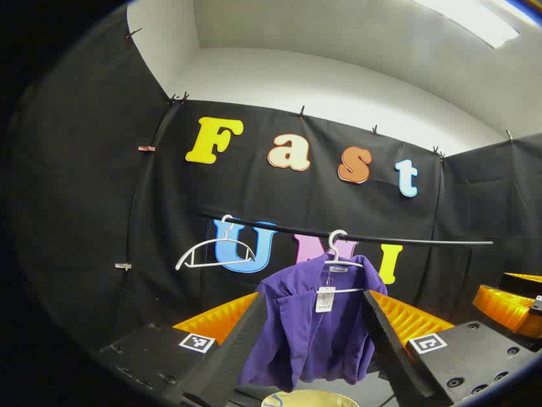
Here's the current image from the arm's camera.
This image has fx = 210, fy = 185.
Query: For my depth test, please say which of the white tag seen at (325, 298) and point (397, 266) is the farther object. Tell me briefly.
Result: The more distant is point (397, 266).
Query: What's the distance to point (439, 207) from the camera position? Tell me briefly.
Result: 32.9 in from the camera.
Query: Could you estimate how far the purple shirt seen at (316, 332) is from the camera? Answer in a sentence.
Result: The camera is 20.6 in from the purple shirt seen at (316, 332).
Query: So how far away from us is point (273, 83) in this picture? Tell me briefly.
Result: About 65.9 in.
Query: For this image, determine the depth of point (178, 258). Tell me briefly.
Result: Roughly 40.0 in from the viewpoint.
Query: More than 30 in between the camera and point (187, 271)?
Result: yes
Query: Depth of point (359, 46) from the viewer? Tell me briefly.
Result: Roughly 54.3 in.
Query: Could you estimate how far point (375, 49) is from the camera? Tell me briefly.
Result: It's roughly 52.8 in from the lens.
